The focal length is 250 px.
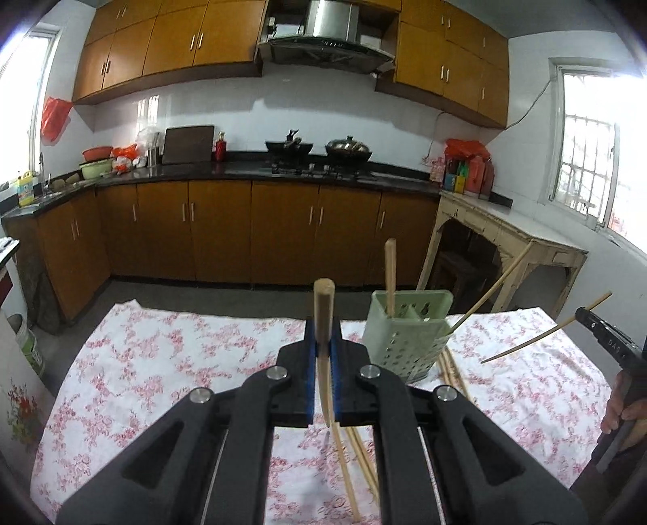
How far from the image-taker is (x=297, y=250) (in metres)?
1.534

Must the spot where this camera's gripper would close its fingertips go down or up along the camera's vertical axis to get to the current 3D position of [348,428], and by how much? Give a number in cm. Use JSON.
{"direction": "down", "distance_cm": 18.6}

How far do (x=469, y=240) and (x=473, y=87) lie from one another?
4.087ft

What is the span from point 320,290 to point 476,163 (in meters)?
2.100

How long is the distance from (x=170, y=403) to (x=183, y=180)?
1.302 meters

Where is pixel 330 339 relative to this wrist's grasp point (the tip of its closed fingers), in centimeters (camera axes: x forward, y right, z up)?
(-2.4, 0.4, 0.1)

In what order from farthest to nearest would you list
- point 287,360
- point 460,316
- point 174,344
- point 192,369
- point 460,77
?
point 460,77 → point 460,316 → point 174,344 → point 192,369 → point 287,360

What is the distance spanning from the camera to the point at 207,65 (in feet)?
3.519

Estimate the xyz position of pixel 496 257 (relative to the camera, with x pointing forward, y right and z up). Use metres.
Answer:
(1.440, 1.227, 0.047)

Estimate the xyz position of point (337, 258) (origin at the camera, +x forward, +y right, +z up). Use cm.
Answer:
(160.4, 9.6, 3.3)

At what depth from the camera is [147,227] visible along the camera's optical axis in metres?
1.289

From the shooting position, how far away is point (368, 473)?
21.7cm

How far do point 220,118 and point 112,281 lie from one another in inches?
59.59

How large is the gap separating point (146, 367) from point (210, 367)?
4.52 inches

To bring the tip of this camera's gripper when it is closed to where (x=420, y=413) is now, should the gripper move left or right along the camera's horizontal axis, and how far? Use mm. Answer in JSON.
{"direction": "right", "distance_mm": 33}

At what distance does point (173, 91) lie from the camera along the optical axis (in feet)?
4.462

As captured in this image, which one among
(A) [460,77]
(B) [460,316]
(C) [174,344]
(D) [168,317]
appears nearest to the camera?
(C) [174,344]

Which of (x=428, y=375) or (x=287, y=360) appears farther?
(x=428, y=375)

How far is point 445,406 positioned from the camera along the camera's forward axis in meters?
0.062

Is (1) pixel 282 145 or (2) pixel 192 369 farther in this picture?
(1) pixel 282 145

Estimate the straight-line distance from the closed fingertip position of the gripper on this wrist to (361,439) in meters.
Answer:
0.242

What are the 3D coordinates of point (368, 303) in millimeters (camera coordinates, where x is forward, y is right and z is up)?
(1649, 308, -266)

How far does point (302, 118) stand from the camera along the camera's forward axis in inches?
65.02

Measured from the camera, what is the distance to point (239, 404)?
6.3cm

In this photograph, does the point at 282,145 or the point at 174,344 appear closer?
the point at 174,344

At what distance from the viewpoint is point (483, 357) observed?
417mm

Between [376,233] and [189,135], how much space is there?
1.569 m
